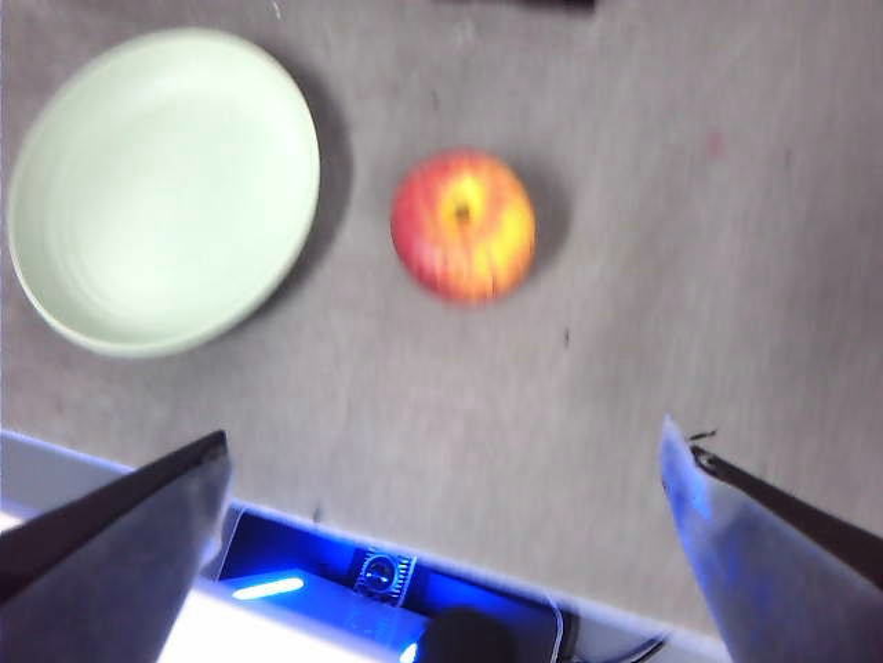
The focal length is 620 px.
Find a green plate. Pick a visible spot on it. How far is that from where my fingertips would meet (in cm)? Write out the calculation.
Where the fingertips would meet: pixel (451, 449), depth ≈ 13.4 cm
Green plate: pixel (167, 187), depth ≈ 39.0 cm
Ahead = object depth − fingertip depth = 39.0 − 13.4 = 25.6 cm
Right of the fingertips ≈ -17.8 cm
Down from the fingertips ≈ -11.5 cm
Straight-line distance = √(ahead² + right² + down²) = √(25.6² + (-17.8)² + (-11.5)²) = 33.2 cm
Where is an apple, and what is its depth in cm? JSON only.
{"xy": [465, 225], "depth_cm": 28.8}
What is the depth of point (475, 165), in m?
0.29
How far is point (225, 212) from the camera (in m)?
0.38
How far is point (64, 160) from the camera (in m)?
0.39
